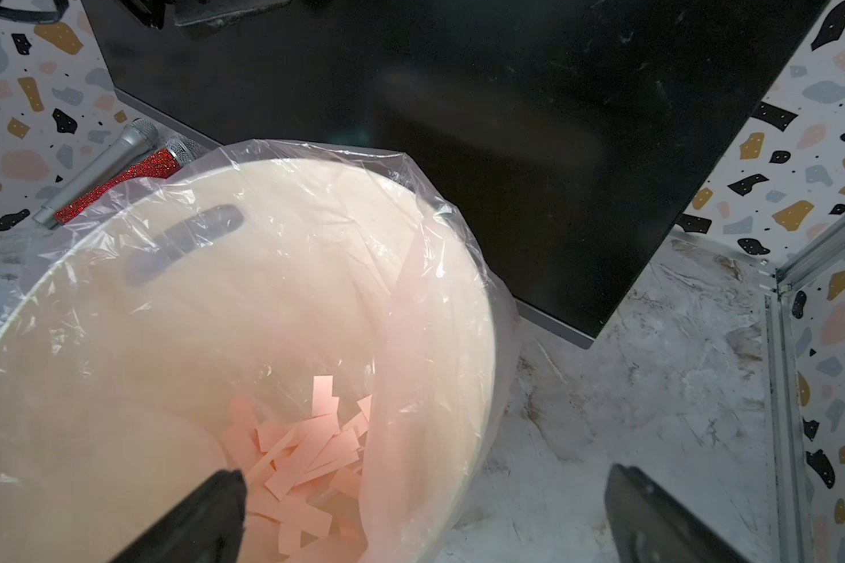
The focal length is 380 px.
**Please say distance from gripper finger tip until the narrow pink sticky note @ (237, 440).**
30.3 cm

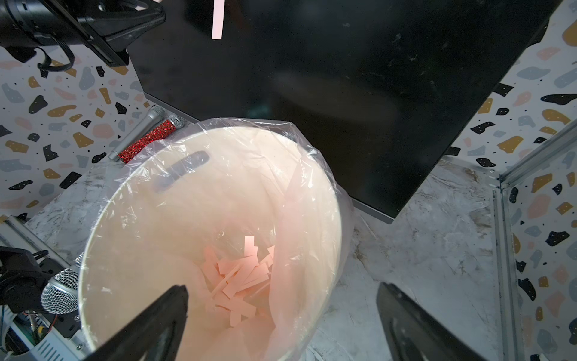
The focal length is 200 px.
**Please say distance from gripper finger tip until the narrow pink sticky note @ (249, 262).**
31.5 cm

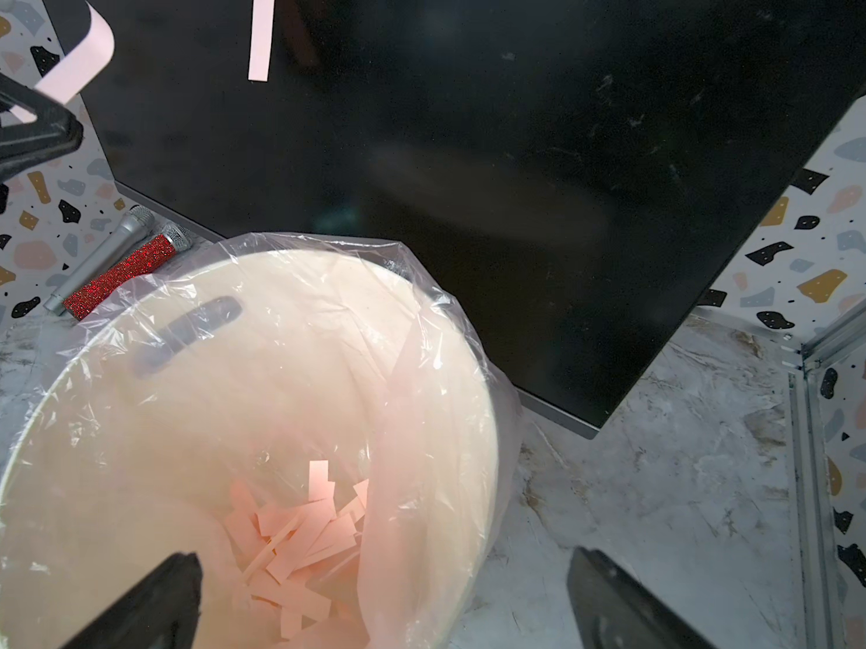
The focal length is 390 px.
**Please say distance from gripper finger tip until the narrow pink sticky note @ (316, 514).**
31.5 cm

